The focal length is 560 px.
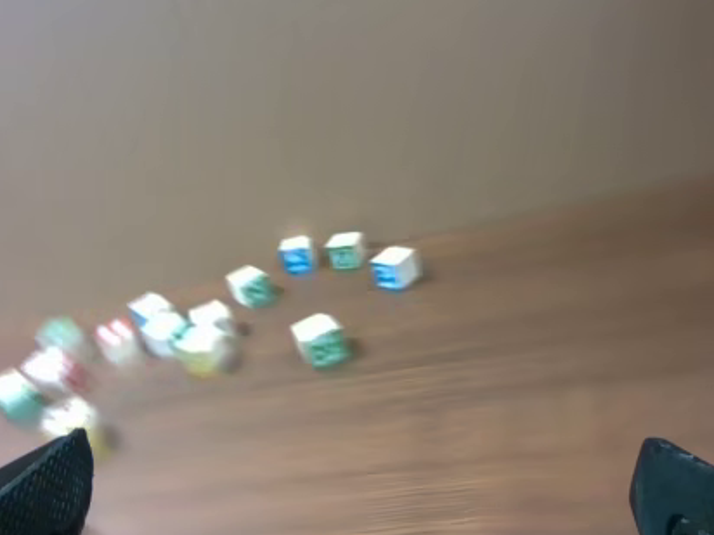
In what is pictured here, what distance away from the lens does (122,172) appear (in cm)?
63.1

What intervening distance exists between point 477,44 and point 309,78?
0.553 ft

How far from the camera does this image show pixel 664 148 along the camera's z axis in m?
0.565

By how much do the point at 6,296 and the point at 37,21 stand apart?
355 millimetres

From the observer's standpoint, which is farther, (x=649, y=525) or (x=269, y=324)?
(x=269, y=324)

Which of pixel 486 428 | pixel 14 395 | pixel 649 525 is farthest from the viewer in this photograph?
pixel 14 395

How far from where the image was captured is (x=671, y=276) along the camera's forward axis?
439mm

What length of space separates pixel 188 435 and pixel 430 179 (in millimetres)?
351

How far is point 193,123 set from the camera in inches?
23.51

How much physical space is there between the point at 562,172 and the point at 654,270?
0.173 metres

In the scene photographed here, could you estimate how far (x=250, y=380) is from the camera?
1.537ft

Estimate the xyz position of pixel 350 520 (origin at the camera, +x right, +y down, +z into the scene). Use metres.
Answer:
(-0.003, 0.142, 0.317)

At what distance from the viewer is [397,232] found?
2.089ft

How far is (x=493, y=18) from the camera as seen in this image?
524 millimetres

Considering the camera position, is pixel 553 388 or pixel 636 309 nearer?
pixel 553 388

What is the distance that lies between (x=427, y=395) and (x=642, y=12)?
16.00 inches

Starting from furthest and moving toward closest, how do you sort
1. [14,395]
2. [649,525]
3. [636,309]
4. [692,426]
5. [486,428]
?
[14,395] → [636,309] → [486,428] → [692,426] → [649,525]

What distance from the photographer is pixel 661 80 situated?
53.5cm

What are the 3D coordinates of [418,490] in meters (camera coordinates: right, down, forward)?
(0.035, 0.128, 0.322)

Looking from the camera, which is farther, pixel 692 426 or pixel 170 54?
pixel 170 54

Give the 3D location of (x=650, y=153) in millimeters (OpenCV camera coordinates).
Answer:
(301, -117, 569)

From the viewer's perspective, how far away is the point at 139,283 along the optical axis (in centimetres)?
69.8

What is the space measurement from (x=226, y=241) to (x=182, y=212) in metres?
0.059
